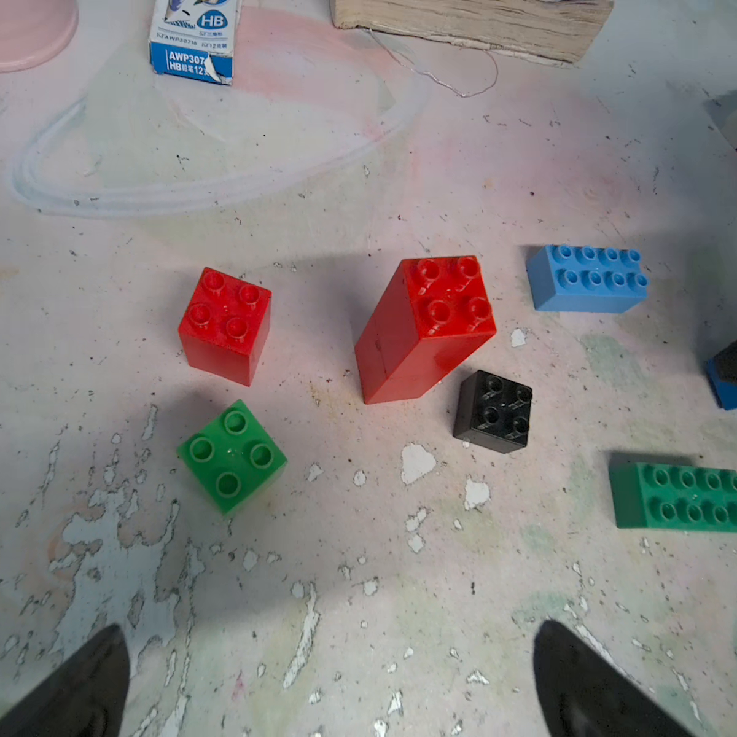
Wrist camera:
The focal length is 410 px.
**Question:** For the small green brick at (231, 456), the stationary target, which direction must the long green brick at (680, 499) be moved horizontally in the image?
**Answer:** left

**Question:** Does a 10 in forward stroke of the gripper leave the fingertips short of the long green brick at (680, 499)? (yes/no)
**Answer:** No

